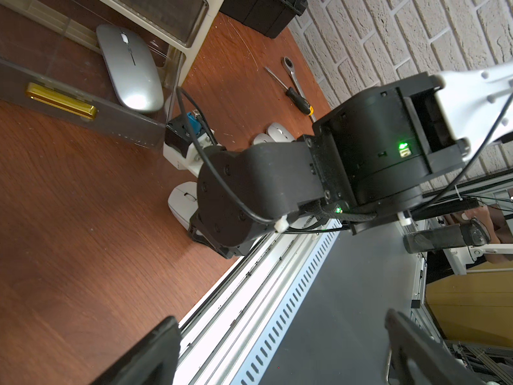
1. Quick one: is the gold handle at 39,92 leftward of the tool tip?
yes
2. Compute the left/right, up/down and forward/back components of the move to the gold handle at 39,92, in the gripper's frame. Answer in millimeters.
229 mm left / 79 mm up / 158 mm forward
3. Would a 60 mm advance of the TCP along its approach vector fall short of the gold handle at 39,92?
yes
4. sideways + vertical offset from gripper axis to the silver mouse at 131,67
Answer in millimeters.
191 mm left / 102 mm up
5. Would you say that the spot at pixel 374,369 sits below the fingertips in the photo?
yes
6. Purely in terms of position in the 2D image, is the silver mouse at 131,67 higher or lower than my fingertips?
higher
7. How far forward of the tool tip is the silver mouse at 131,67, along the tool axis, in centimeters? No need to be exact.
around 24 cm
